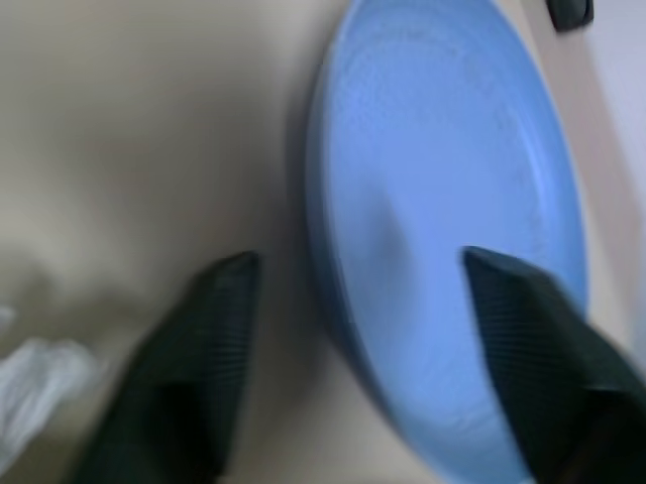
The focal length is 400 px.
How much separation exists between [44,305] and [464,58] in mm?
204

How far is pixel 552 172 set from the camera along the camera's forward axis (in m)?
0.232

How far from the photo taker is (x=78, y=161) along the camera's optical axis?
0.088 meters

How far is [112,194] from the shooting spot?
91 millimetres

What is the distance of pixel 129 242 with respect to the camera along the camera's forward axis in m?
0.091

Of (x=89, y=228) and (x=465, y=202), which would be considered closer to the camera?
(x=89, y=228)

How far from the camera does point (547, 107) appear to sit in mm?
225

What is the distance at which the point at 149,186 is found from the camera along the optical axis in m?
0.097

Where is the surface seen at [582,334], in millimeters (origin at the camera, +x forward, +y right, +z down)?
(66, 44, 16)

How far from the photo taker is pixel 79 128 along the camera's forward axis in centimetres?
8.9

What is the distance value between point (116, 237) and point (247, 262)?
3.1cm

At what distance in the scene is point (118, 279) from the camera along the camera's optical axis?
0.088 m

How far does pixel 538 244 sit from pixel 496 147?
5.7cm

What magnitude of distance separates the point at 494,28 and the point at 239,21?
142 mm

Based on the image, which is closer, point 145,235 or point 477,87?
point 145,235

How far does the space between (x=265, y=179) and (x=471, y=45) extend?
0.146 meters

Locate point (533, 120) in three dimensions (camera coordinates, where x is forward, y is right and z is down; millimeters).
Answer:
(226, 122, -69)

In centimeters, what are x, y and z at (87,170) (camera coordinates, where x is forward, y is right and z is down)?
(8.9, -5.2, -1.6)

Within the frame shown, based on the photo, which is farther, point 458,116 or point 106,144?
point 458,116

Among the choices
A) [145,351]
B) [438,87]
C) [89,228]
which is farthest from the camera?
[438,87]

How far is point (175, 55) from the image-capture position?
0.354 feet

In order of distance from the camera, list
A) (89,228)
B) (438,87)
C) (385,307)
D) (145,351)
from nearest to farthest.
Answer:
(145,351)
(89,228)
(385,307)
(438,87)

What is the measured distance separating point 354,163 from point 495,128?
0.398 ft
